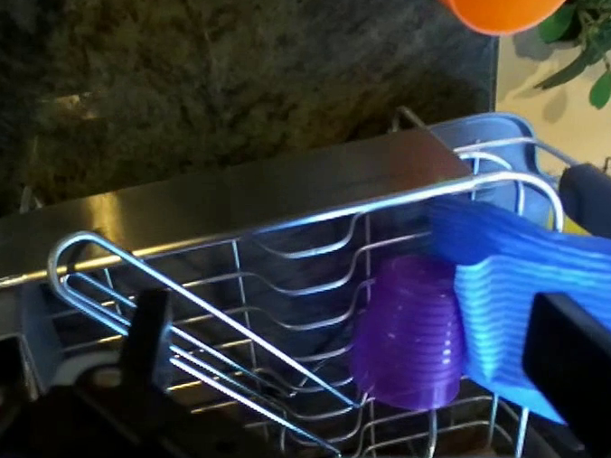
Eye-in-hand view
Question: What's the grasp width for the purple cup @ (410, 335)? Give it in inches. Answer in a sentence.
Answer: The span of the purple cup @ (410, 335) from edge to edge is 3 inches.

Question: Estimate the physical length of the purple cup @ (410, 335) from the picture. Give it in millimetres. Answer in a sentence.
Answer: The longest measurement of the purple cup @ (410, 335) is around 101 millimetres.

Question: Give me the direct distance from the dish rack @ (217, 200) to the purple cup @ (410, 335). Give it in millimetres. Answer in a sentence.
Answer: The 3D distance between the dish rack @ (217, 200) and the purple cup @ (410, 335) comes to 158 millimetres.

